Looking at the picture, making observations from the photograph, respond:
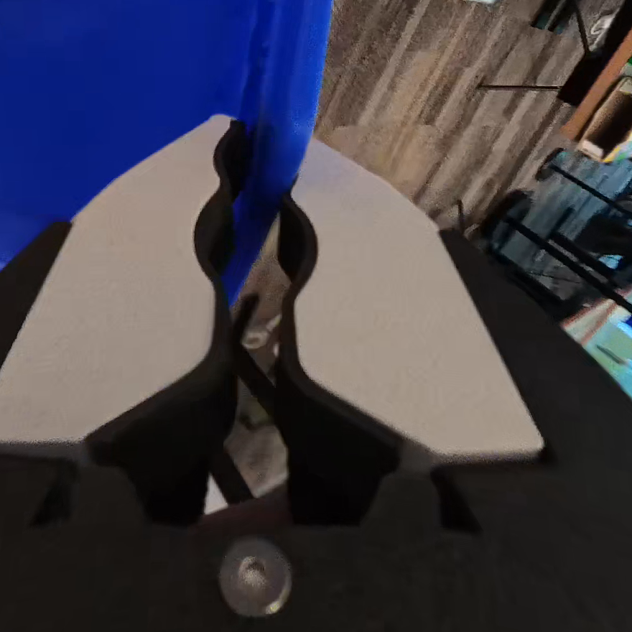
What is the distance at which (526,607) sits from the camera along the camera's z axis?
0.186ft

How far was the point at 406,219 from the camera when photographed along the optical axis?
97 mm

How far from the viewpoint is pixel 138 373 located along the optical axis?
73 millimetres

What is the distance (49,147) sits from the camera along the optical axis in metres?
0.176

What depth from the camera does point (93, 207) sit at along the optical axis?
0.093m

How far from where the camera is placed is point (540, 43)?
2450mm

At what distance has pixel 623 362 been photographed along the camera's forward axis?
18.058 feet

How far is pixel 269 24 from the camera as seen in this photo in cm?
14.4
